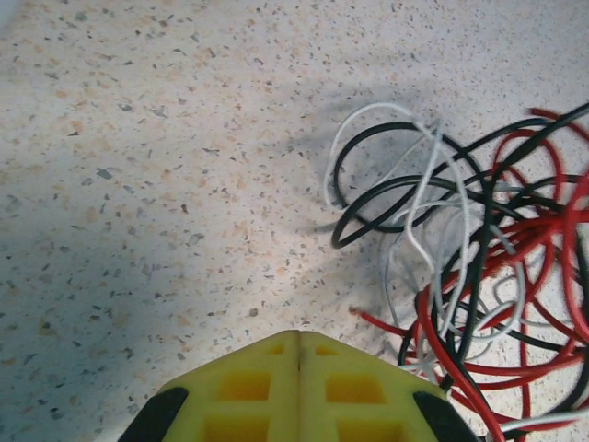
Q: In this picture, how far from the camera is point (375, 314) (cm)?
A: ~17.1cm
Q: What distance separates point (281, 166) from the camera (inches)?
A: ~6.2in
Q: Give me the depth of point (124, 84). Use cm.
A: ~13.1cm
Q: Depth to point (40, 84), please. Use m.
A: ~0.117m
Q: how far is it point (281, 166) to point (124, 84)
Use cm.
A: ~6.8cm
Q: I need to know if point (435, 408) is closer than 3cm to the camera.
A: No
